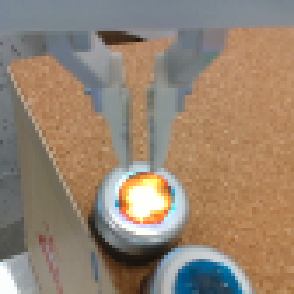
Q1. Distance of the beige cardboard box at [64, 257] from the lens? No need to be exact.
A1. 38cm

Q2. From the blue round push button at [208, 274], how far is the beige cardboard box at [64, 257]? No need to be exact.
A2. 21cm

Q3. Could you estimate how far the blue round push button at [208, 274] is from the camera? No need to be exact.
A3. 22cm

